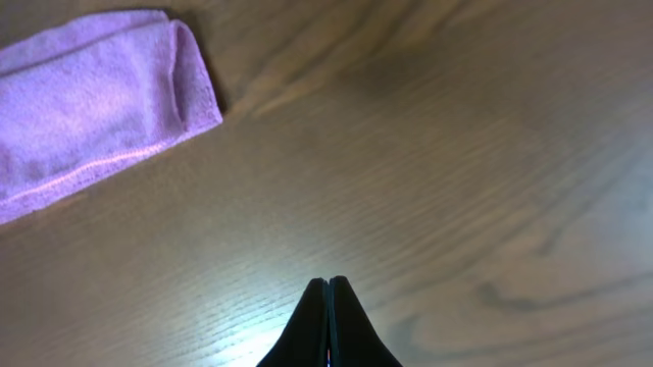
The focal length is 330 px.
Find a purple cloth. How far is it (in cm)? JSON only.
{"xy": [107, 97], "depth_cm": 21.4}
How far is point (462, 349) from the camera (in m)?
0.240
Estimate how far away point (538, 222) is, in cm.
23.7
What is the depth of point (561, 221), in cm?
23.7
